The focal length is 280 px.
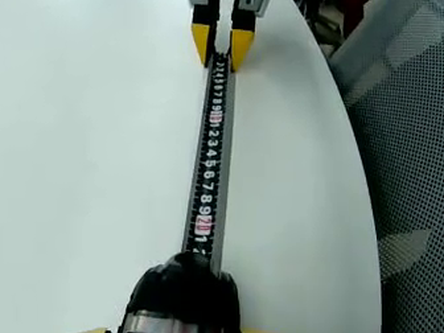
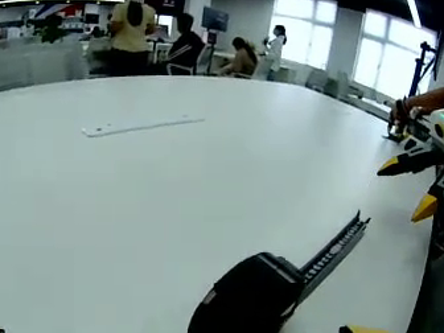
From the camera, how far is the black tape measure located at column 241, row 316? approx. 0.144 m
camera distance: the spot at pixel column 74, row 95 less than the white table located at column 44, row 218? no
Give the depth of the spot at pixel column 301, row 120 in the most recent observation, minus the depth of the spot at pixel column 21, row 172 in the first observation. 0.727 m
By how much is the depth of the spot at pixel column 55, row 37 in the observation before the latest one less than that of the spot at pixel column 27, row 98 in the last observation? 0.331 m
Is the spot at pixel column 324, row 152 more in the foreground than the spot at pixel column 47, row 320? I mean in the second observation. no
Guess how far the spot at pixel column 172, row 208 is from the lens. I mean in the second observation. approx. 0.341 m
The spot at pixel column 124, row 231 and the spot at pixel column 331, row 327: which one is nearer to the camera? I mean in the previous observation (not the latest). the spot at pixel column 331, row 327
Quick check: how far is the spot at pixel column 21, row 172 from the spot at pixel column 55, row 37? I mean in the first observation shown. approx. 0.278 m
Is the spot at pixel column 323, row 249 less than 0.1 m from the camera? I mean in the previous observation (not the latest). no
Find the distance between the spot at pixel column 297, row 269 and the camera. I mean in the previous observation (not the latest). approx. 0.176 m
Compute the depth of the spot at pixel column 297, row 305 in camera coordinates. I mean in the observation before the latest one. approx. 0.161 m
